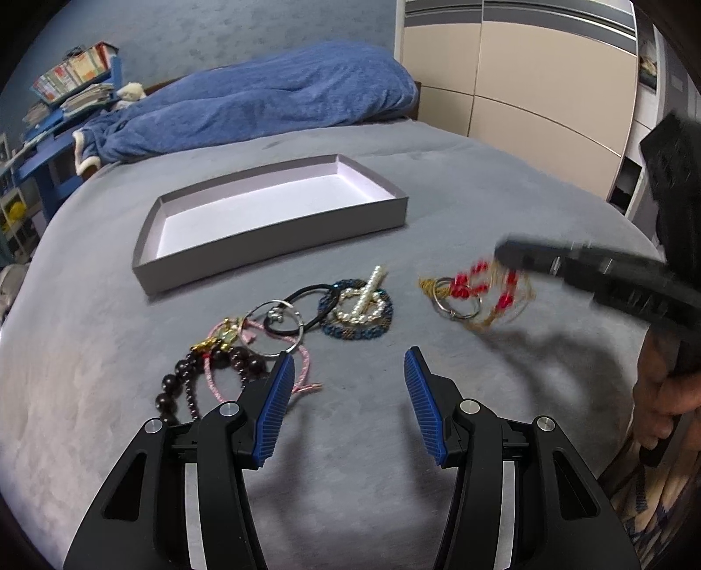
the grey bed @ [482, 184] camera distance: 43.0 cm
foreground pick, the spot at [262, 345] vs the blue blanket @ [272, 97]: the spot at [262, 345]
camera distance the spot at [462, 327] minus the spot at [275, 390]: 10.3 cm
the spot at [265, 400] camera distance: 8.1 cm
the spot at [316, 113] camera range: 83.5 cm
